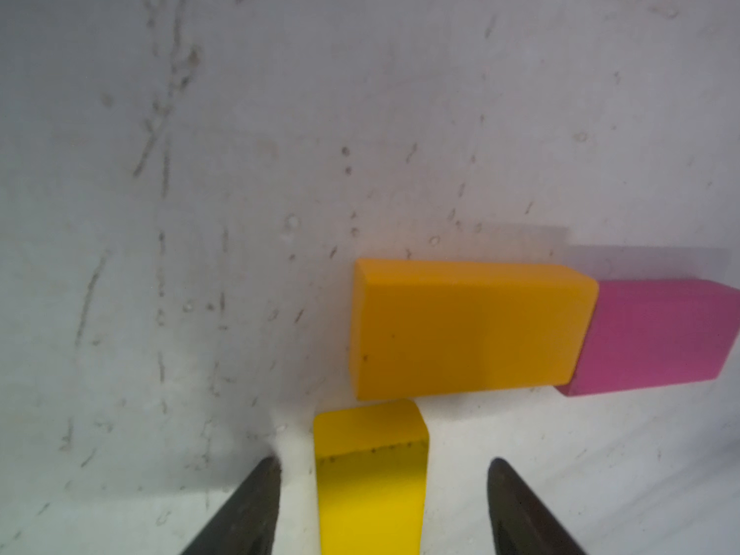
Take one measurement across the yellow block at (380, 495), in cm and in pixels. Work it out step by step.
Real size: about 2.9 cm
Edge pixels: (318, 500), (425, 493)
Size in the image = sqrt((425 - 318)^2 + (500 - 493)^2) = 107 px
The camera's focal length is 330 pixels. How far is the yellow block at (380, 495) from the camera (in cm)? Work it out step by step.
Depth = focal length * real size / size in the image = 330 * 2.9 / 107 = 8.9 cm
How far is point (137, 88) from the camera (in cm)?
6.0
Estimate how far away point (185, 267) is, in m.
0.072
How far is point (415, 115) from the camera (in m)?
0.073
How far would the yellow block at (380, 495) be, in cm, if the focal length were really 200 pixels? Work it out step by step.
Depth = focal length * real size / size in the image = 200 * 2.9 / 107 = 5.4 cm
